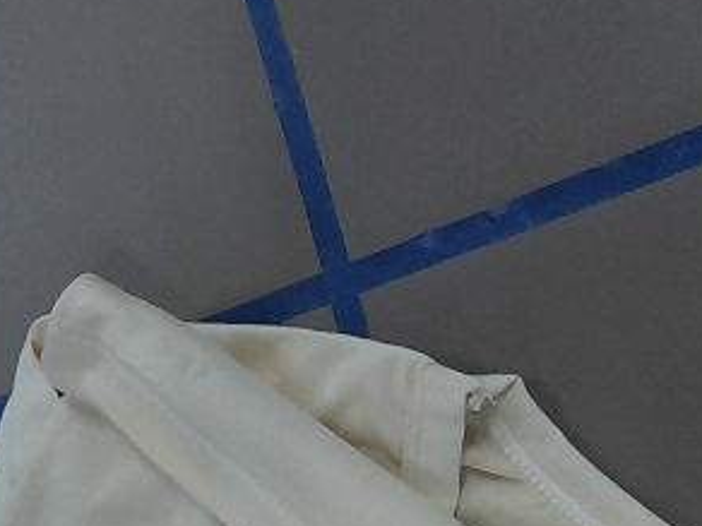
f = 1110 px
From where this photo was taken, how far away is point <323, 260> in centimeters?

Relative to the camera, point <323, 260> sits at a depth of 33.9 centimetres.

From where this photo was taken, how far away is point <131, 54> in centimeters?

Relative to the camera, point <131, 54> sits at a depth of 38.2 centimetres.

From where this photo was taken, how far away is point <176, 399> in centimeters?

Relative to the camera, point <176, 399> sits at a depth of 33.9 centimetres.

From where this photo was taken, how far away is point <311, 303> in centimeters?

Relative to the camera, point <311, 303> sits at a depth of 34.1 centimetres.

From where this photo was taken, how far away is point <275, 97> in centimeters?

Relative to the camera, point <275, 97> sits at a depth of 35.2 centimetres.

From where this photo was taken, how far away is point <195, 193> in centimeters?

Relative to the camera, point <195, 193> sits at a depth of 36.4 centimetres.

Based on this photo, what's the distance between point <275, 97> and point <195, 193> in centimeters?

Going straight from point <275, 97> to point <195, 193> covers 4.1 centimetres.

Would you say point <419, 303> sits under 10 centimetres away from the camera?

No.

